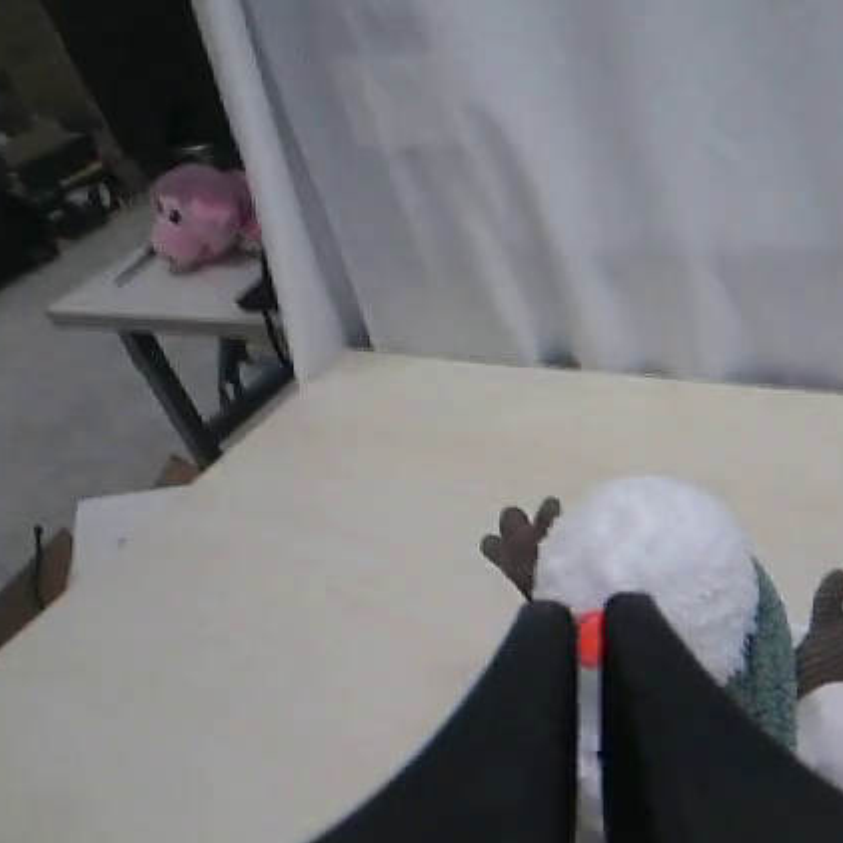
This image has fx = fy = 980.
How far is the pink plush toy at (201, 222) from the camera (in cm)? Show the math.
Actual span: about 12.3 cm
Endpoints: (188, 165), (211, 262)
Apparent span = sqrt((211 - 188)^2 + (262 - 165)^2) = 100 px
Distance = focal length * actual span / apparent span = 980 * 12.3 / 100 = 120.5 cm
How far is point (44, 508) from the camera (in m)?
2.375
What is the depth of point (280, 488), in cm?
85.5
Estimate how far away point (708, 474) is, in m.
0.744
